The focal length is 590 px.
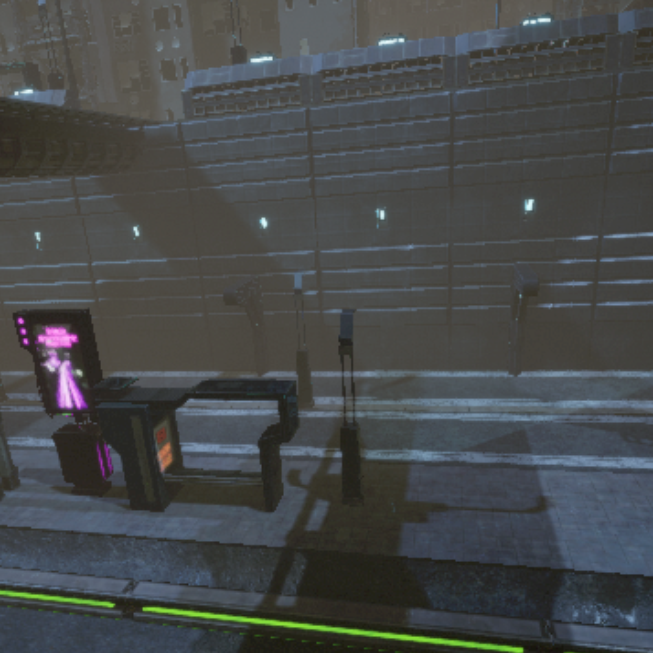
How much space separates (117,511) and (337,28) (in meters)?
32.9

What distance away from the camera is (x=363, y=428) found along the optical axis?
22179 millimetres

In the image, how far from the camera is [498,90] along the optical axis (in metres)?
24.9

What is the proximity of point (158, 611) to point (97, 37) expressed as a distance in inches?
1522

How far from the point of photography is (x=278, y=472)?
17183 millimetres

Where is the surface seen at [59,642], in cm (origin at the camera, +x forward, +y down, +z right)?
(1326, 782, -660)

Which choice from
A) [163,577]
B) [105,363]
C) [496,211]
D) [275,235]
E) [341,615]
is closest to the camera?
[341,615]

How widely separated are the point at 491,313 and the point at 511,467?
9870 millimetres

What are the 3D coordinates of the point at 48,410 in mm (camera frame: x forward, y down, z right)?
(17723, 2700, -8765)

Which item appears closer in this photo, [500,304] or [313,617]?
[313,617]

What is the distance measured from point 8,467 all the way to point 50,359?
4527 mm

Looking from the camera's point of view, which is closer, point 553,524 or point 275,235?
point 553,524

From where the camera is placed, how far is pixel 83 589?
14106mm

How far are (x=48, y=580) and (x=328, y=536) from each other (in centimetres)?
759

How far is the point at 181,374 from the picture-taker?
3036 cm

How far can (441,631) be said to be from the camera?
40.4 feet

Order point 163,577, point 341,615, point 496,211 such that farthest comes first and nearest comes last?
1. point 496,211
2. point 163,577
3. point 341,615

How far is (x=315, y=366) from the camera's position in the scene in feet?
96.5

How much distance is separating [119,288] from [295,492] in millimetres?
17311

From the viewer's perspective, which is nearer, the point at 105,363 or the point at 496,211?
the point at 496,211

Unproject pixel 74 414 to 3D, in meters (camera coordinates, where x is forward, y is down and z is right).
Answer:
(17.54, 2.78, -7.87)

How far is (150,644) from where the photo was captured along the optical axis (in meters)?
13.1

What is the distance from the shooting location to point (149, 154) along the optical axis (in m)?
28.2
